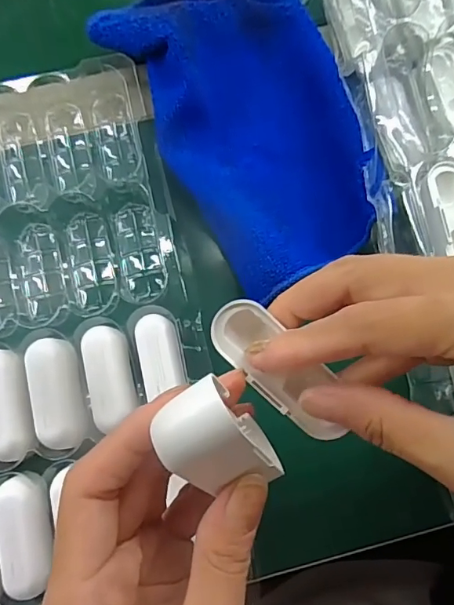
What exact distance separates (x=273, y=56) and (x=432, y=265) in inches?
9.11

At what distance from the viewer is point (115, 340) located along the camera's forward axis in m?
0.272

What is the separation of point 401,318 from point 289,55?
246 mm

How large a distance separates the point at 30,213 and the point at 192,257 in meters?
0.107

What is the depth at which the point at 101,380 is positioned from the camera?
26.5 cm

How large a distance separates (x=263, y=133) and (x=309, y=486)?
243mm

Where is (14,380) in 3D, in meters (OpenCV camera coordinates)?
(-0.120, 0.045, 0.270)

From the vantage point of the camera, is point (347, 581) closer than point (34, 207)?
No

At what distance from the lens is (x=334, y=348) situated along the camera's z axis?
15.2 centimetres

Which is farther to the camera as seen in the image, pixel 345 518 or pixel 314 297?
pixel 345 518

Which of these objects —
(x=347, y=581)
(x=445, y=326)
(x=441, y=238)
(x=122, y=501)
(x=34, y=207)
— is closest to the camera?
(x=445, y=326)

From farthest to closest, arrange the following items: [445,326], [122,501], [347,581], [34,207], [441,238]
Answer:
[347,581] → [34,207] → [441,238] → [122,501] → [445,326]

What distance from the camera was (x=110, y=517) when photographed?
0.154 metres

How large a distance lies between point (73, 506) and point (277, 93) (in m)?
0.280

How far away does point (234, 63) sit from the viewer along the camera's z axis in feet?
1.063

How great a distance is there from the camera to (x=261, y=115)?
1.055 feet

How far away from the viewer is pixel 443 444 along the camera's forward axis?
14.2 cm

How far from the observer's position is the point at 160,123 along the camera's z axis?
29.9 cm

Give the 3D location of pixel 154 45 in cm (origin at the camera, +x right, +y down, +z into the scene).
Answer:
(-4.2, -15.0, 28.9)

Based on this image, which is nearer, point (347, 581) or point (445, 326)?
point (445, 326)

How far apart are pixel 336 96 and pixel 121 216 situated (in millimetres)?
152

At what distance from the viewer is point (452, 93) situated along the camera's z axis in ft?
0.968

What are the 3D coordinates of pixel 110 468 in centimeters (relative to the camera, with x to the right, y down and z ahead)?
(-3.8, 5.4, 15.1)
